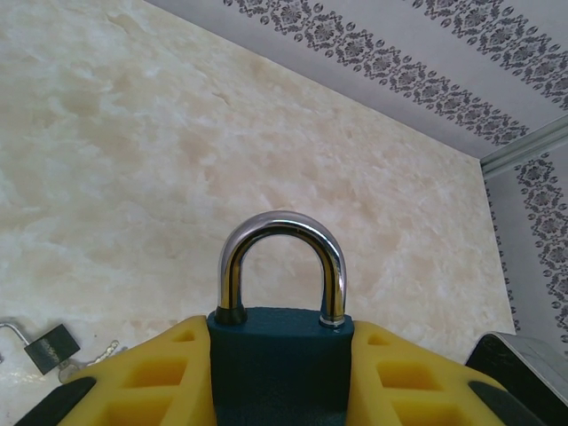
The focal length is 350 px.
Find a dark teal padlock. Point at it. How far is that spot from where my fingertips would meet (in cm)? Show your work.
Where the fingertips would meet: at (281, 343), depth ≈ 9.4 cm
Dark teal padlock: at (280, 359), depth ≈ 8.0 cm
Ahead = object depth - fingertip depth = 8.0 - 9.4 = -1.4 cm
Right of the fingertips ≈ 0.0 cm
Down from the fingertips ≈ -0.1 cm
Distance = sqrt(ahead^2 + right^2 + down^2) = sqrt((-1.4)^2 + 0.0^2 + (-0.1)^2) = 1.4 cm
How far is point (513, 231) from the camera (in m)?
0.73
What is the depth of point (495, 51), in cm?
55.9
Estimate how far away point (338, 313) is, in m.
0.09
